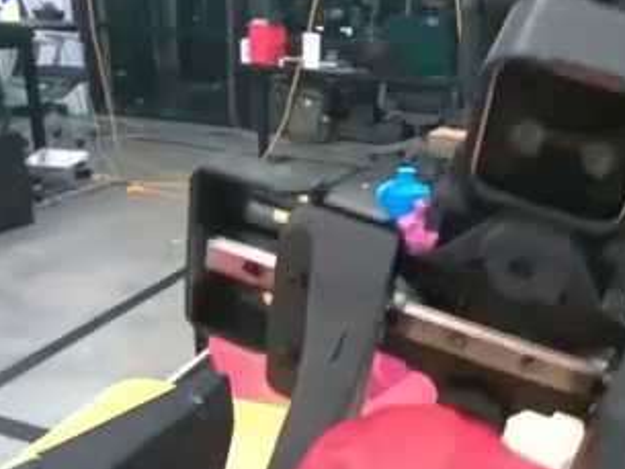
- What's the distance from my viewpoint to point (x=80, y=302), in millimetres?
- 2844mm
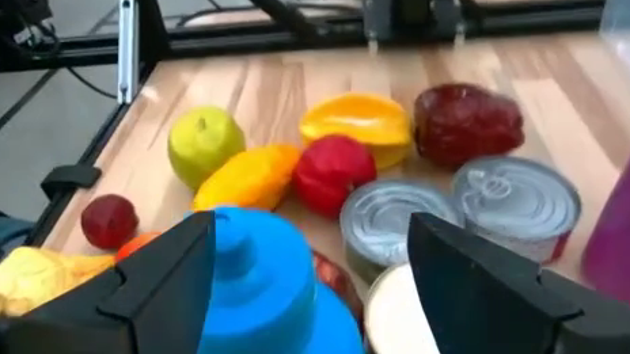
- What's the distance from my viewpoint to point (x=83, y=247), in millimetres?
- 368mm
